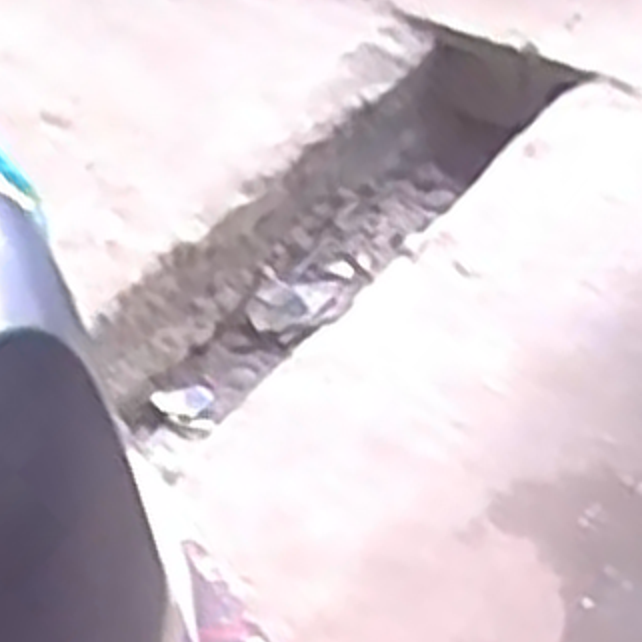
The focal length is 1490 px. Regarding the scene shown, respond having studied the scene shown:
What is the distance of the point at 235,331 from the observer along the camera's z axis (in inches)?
80.31

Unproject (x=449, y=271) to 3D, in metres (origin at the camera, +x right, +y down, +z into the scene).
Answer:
(0.161, -0.063, 1.871)

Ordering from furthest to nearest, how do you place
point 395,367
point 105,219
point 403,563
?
point 105,219 > point 395,367 > point 403,563

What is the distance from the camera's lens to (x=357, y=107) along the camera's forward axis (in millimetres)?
2125

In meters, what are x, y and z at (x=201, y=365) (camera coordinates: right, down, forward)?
(-0.161, 0.059, 2.025)

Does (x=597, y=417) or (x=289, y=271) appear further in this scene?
(x=289, y=271)

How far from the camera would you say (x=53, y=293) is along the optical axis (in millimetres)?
522

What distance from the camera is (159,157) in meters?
2.06

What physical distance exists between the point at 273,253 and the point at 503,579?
683 millimetres

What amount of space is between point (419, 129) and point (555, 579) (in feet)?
2.96

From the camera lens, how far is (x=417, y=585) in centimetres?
156.8

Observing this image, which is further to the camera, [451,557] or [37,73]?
[37,73]

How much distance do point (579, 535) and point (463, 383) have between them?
25.3 centimetres

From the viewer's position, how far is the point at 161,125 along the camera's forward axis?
2.11 meters

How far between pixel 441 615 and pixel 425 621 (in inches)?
0.72

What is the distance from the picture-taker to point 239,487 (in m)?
1.67

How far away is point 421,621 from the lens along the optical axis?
1.53m

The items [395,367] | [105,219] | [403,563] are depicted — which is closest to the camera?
[403,563]

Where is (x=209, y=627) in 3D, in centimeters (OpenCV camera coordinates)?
(-6.1, 16.8, 82.3)

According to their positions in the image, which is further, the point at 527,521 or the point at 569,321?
the point at 569,321

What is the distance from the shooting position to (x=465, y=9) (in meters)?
2.19

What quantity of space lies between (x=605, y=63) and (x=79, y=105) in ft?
2.46

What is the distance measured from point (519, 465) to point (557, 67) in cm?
74.9
